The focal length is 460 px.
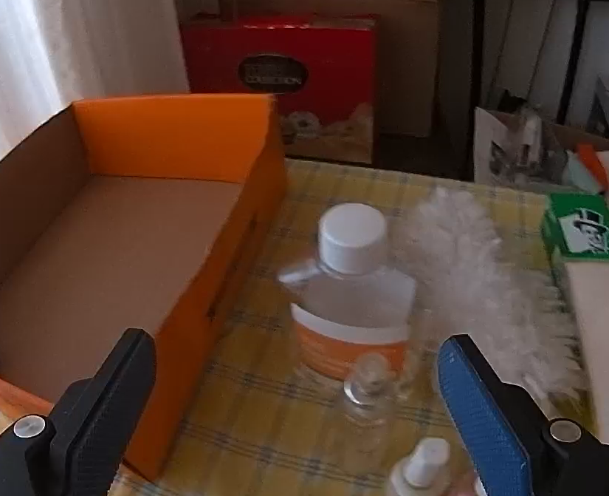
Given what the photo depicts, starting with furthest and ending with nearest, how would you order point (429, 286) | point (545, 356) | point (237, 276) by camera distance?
point (237, 276) → point (429, 286) → point (545, 356)

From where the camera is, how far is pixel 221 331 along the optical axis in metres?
0.314

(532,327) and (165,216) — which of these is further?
(165,216)

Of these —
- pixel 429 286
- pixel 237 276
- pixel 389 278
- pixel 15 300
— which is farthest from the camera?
pixel 15 300

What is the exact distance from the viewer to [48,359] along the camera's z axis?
0.301 metres

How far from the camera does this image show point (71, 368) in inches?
11.60

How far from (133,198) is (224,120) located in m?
0.129

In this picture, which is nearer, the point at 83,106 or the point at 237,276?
the point at 237,276

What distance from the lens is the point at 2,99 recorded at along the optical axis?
1.326 ft

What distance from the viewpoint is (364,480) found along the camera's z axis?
236mm

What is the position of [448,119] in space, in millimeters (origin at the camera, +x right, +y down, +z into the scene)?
(340, -297, 999)

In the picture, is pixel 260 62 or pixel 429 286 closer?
pixel 429 286

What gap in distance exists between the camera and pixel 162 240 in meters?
0.384

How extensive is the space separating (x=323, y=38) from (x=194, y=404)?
1.736 feet

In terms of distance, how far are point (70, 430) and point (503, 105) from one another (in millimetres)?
1069

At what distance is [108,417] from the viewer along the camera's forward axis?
8.1cm

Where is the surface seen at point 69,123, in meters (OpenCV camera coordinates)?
(-0.250, -0.128, 0.422)

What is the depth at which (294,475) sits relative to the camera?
0.241 m

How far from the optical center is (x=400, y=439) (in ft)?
0.830

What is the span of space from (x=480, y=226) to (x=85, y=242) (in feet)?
1.112

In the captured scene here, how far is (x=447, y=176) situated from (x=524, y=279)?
47.8 cm

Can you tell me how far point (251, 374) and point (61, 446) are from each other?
23.0cm

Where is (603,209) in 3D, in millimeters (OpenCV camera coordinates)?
(249, -27, 318)
